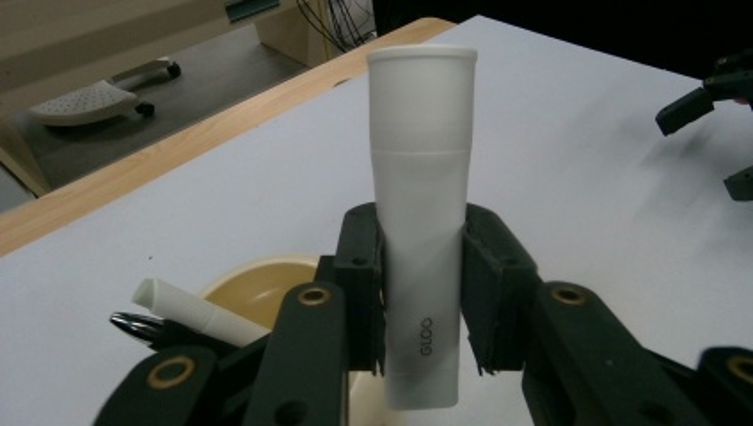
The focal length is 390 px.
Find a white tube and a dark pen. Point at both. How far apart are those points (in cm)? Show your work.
White tube: at (176, 306), depth ≈ 14.8 cm
Dark pen: at (160, 332), depth ≈ 14.5 cm
Gap across the image ≈ 1.1 cm
Depth gap = 14.8 − 14.5 = 0.3 cm
Distance = √(gap across the image² + depth gap²) = √(1.1² + 0.3²) = 1.1 cm
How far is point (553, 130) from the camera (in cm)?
39.4
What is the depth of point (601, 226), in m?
0.31
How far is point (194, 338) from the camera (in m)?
0.15
